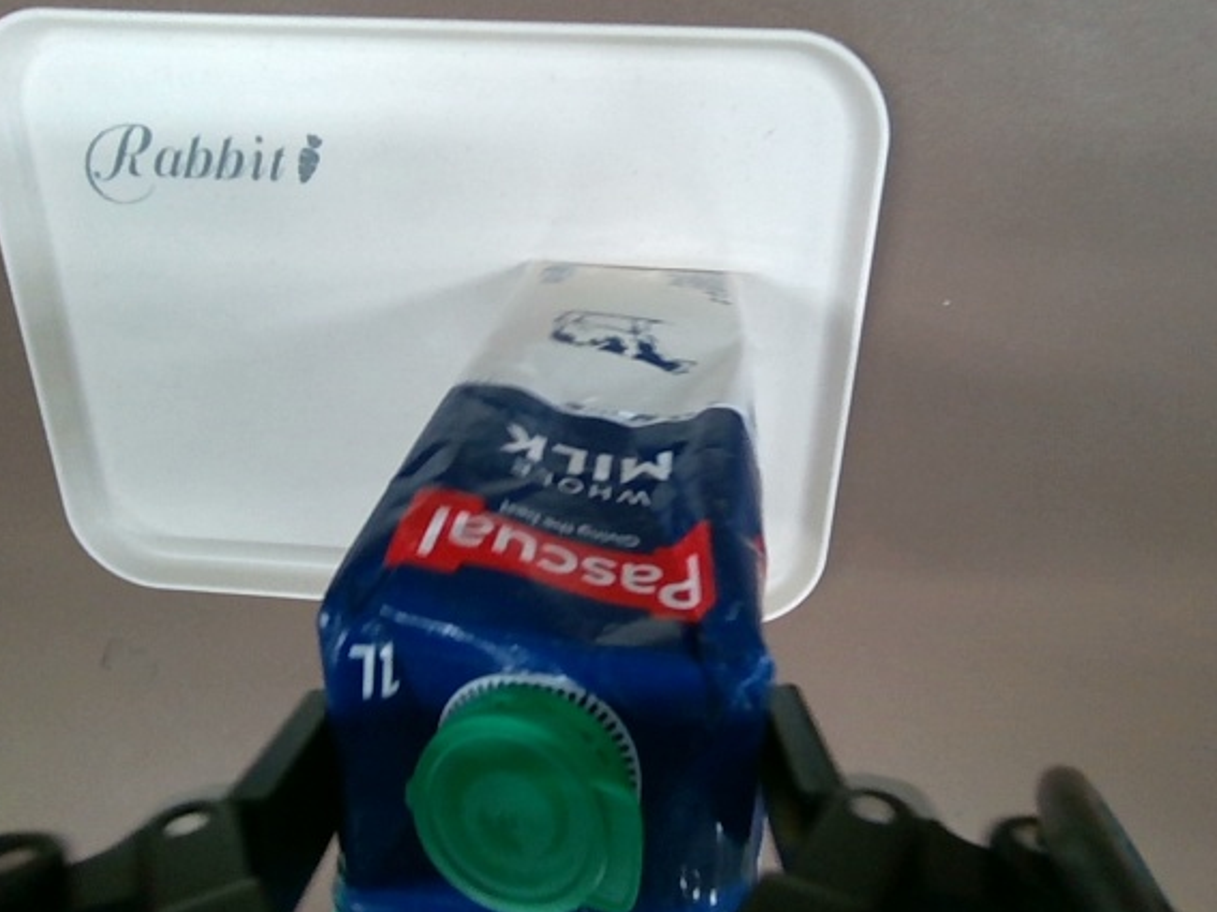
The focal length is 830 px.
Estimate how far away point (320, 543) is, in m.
0.343
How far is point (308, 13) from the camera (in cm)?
27.1
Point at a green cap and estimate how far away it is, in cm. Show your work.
Position in the image: (524, 803)
Opposite edges: (408, 800), (638, 800)
Apparent span = 638 - 408 = 230 px
Actual span ≈ 3.5 cm
Distance from the camera = focal length × actual span / apparent span = 830 × 3.5 / 230 = 12.6 cm
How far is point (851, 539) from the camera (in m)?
0.332
